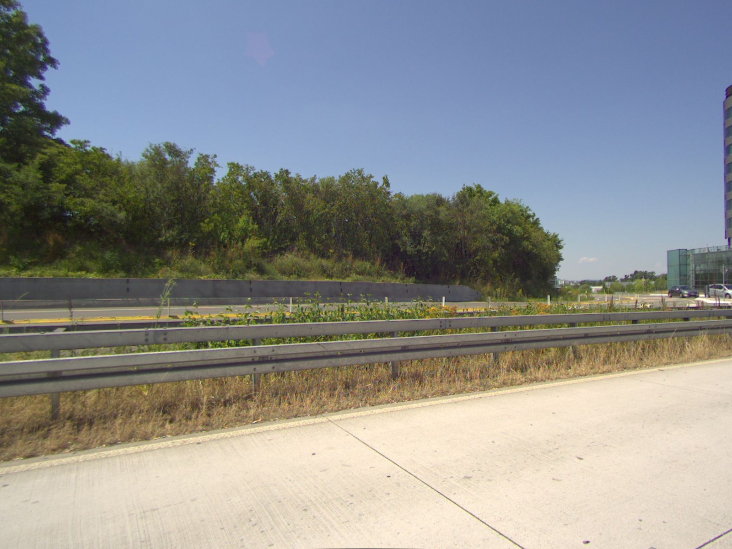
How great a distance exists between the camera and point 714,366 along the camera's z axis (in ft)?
25.7

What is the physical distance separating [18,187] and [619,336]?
21269 mm

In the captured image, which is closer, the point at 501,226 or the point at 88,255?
the point at 88,255

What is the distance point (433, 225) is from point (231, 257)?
17651mm

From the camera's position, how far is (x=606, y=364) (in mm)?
7764

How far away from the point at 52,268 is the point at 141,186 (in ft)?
16.6

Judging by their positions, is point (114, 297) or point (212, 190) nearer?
point (114, 297)

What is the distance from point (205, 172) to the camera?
75.3ft

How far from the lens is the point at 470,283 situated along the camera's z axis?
111ft

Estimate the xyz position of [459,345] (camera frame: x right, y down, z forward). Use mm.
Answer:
(1386, 1009, 6671)

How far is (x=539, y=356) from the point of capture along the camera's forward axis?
801 cm

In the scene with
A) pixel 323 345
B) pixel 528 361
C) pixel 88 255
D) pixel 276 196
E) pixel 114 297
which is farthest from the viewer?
pixel 276 196

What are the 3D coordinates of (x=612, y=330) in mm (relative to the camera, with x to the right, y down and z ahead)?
(4714, 1020, 8545)

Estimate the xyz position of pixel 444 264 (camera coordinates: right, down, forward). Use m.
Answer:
(5.98, -0.75, 34.38)

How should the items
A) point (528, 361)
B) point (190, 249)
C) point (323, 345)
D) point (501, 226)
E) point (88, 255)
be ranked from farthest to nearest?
point (501, 226), point (190, 249), point (88, 255), point (528, 361), point (323, 345)

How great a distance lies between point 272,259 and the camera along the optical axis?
23.5 meters

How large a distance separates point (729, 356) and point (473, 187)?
110ft

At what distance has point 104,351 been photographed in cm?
578

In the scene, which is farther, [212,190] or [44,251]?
[212,190]

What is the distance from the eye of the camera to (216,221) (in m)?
22.9

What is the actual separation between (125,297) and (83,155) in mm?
6825

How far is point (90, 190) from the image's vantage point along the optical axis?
19238 millimetres

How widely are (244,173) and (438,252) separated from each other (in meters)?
16.4
